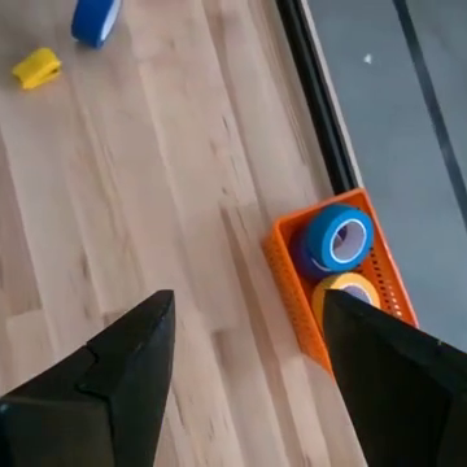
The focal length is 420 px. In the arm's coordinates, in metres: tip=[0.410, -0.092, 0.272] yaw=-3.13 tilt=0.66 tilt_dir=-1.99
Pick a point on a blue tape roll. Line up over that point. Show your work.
Blue tape roll: at (339, 235)
Going straight down, the gripper lands at: (129, 325)
Offset right in the picture: about 0.192 m
Offset up in the picture: about 0.087 m
Picture right, in the arm's axes = (cos(yaw), sin(yaw)) = (cos(-3.13), sin(-3.13)) = (-1.000, -0.012)
Picture up, in the arm's axes = (-sin(yaw), cos(yaw)) = (0.012, -1.000)
Move = offset right * picture right + offset up * picture up = 0.192 * (-1.000, -0.012) + 0.087 * (0.012, -1.000) = (-0.191, -0.089) m
Target = tip + move = (0.410, -0.092) + (-0.191, -0.089) = (0.219, -0.181) m
Length of the move = sqrt((-0.191)^2 + (-0.089)^2) = 0.211 m
Lined up before moving (within 0.02 m)? 0.211 >= 0.02, so no
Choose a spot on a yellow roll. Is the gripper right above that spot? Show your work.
Yellow roll: at (350, 278)
Going straight down, the gripper lands at: (129, 325)
Offset right in the picture: about 0.200 m
Offset up in the picture: about 0.045 m
Picture right, in the arm's axes = (cos(yaw), sin(yaw)) = (cos(-3.13), sin(-3.13)) = (-1.000, -0.012)
Picture up, in the arm's axes = (-sin(yaw), cos(yaw)) = (0.012, -1.000)
Move = offset right * picture right + offset up * picture up = 0.200 * (-1.000, -0.012) + 0.045 * (0.012, -1.000) = (-0.199, -0.047) m
Target = tip + move = (0.410, -0.092) + (-0.199, -0.047) = (0.211, -0.139) m
Length of the move = sqrt((-0.199)^2 + (-0.047)^2) = 0.204 m
Lined up (within 0.02 m)? 0.204 >= 0.02, so no
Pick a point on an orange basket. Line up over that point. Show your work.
Orange basket: at (379, 270)
Going straight down, the gripper lands at: (129, 325)
Offset right in the picture: about 0.242 m
Offset up in the picture: about 0.055 m
Picture right, in the arm's axes = (cos(yaw), sin(yaw)) = (cos(-3.13), sin(-3.13)) = (-1.000, -0.012)
Picture up, in the arm's axes = (-sin(yaw), cos(yaw)) = (0.012, -1.000)
Move = offset right * picture right + offset up * picture up = 0.242 * (-1.000, -0.012) + 0.055 * (0.012, -1.000) = (-0.241, -0.058) m
Target = tip + move = (0.410, -0.092) + (-0.241, -0.058) = (0.169, -0.150) m
Length of the move = sqrt((-0.241)^2 + (-0.058)^2) = 0.248 m
Lined up before moving (within 0.02 m)? 0.248 >= 0.02, so no
